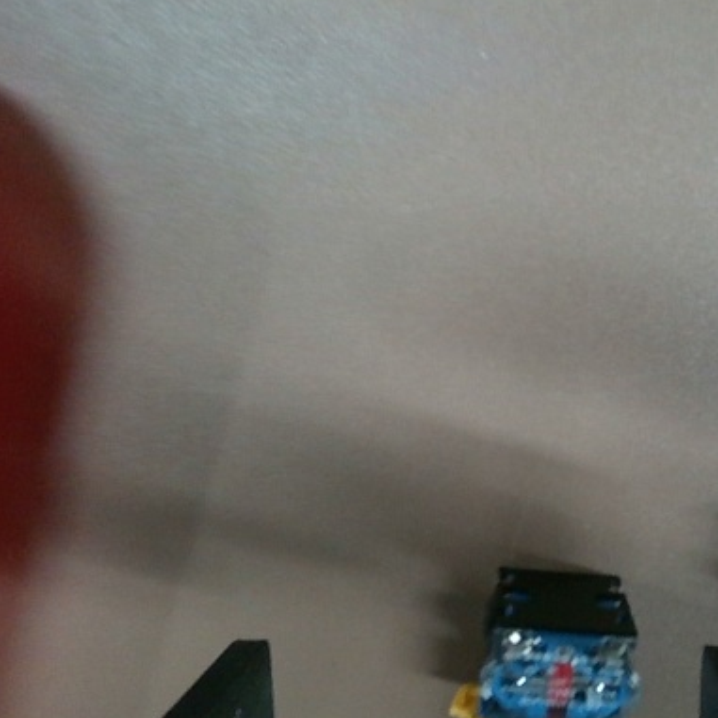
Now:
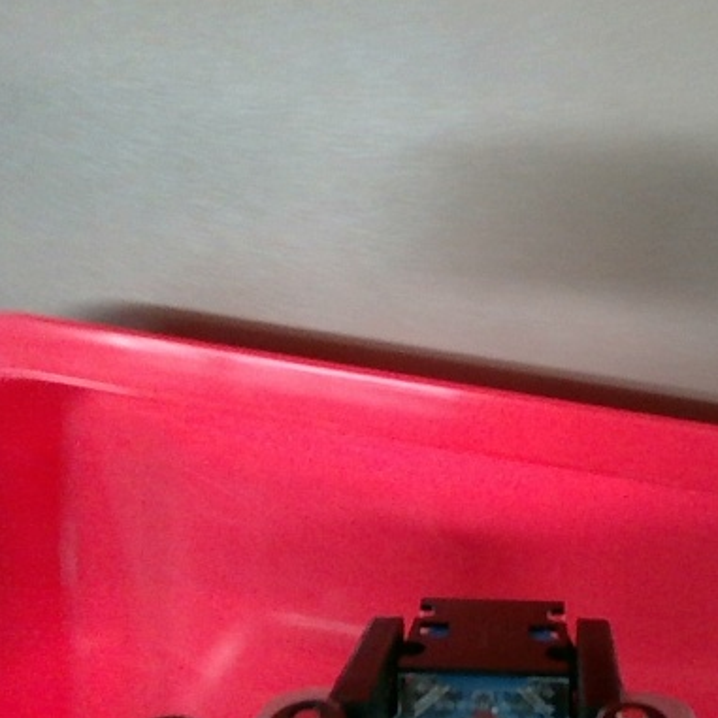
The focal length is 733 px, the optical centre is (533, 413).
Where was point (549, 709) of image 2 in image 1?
moved
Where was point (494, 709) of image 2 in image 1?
moved
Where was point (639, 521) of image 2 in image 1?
out of view
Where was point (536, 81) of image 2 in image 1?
out of view
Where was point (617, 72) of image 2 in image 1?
out of view
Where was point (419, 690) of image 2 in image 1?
moved
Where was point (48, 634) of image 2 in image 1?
out of view
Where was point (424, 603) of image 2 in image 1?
moved
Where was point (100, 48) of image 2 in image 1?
out of view
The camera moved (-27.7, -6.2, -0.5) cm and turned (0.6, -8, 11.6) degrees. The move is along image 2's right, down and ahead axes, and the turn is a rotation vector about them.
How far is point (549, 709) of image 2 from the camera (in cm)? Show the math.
In image 1: it moved, so can't triangulate
Estimated depth ≈ 13.6 cm
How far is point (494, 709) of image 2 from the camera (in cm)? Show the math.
In image 1: it moved, so can't triangulate
Estimated depth ≈ 13.6 cm
